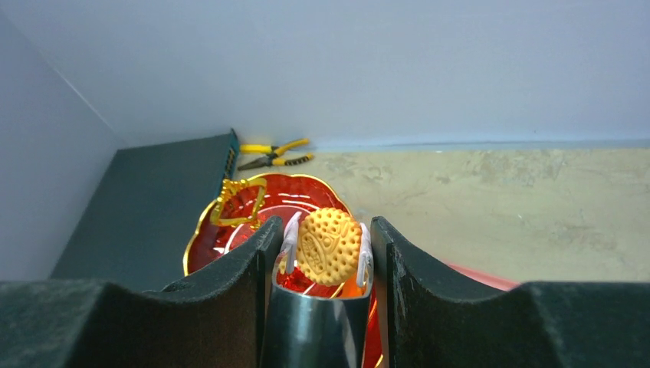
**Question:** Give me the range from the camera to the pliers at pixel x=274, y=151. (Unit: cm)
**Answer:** Around 70.8 cm.

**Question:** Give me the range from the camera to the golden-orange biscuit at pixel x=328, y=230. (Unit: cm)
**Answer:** Around 13.9 cm.

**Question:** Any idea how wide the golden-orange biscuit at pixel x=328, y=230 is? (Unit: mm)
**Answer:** About 26 mm.

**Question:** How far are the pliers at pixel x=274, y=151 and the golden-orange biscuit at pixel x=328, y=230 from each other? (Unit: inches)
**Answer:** Just about 23.3 in.

